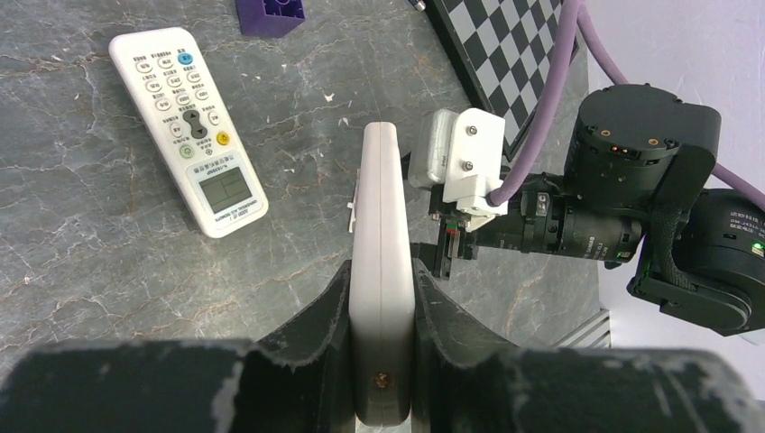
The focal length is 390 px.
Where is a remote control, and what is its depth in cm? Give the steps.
Location: (158, 59)
Edge pixels: (144, 32), (241, 226)
Size in the image = sqrt((241 - 144)^2 + (226 - 32)^2) = 217 px
Real size: about 13.0 cm
Depth = focal length * real size / size in the image = 390 * 13.0 / 217 = 23.4 cm
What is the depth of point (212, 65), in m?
0.28
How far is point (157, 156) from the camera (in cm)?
25.2
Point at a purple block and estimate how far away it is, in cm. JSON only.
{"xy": [269, 17], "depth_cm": 26.1}
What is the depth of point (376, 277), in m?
0.10
